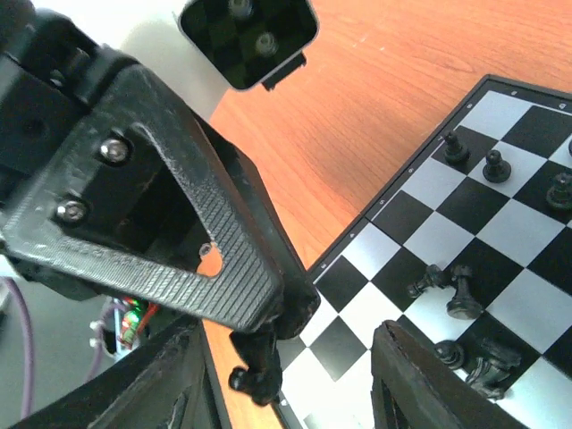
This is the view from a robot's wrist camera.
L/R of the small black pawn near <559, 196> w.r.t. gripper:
right
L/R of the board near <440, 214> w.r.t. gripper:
right
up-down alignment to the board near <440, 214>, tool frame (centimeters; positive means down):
3.5
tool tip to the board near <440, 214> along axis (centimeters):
13.6
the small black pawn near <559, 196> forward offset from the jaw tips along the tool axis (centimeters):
10.6
